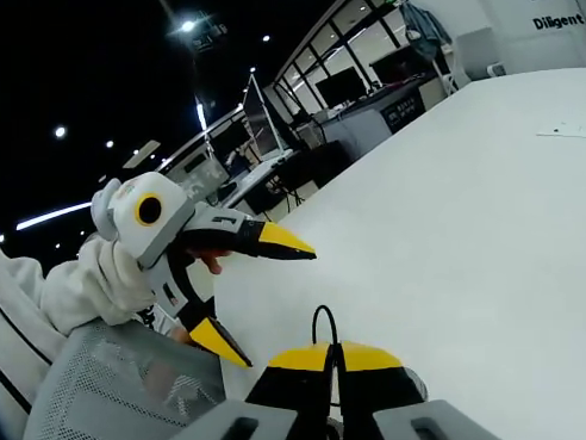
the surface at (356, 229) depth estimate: 0.366 m.
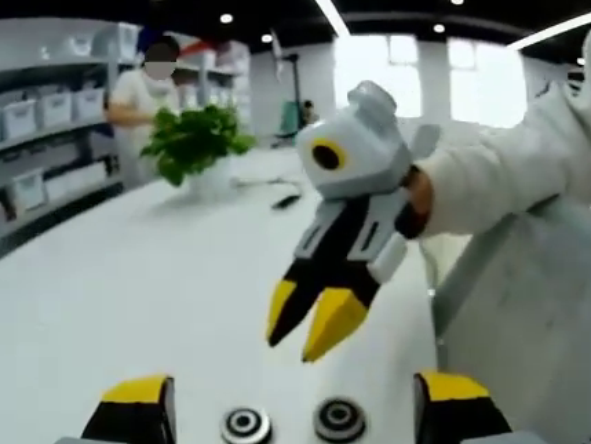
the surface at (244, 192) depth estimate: 0.957 m.
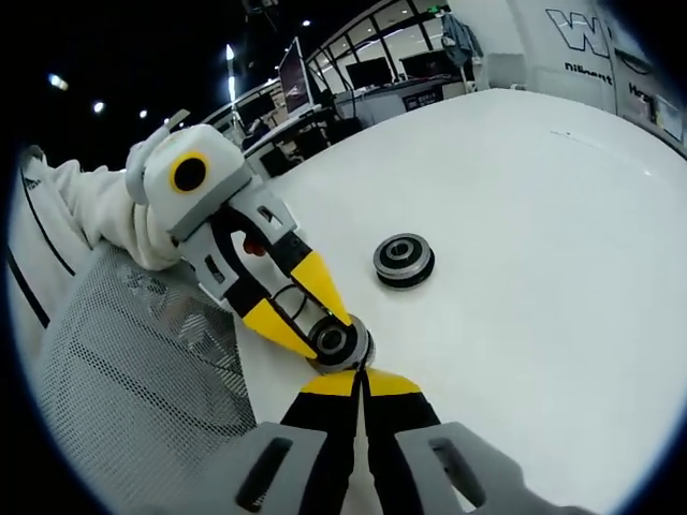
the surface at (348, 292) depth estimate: 0.179 m.
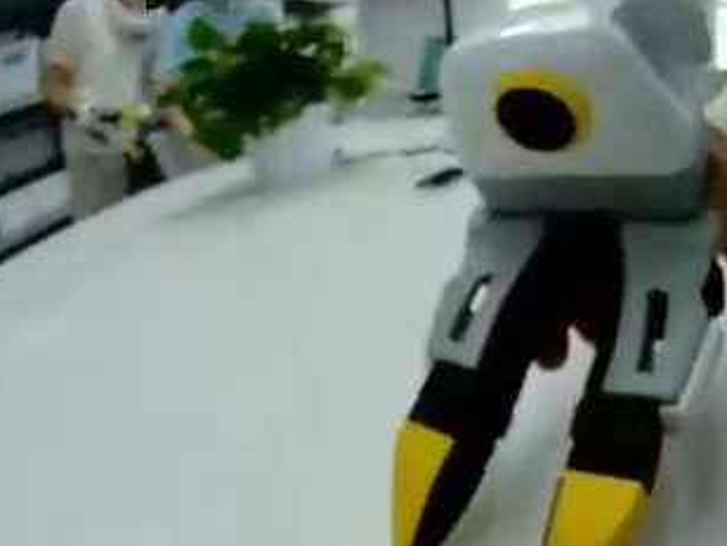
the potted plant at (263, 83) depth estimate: 0.716 m.
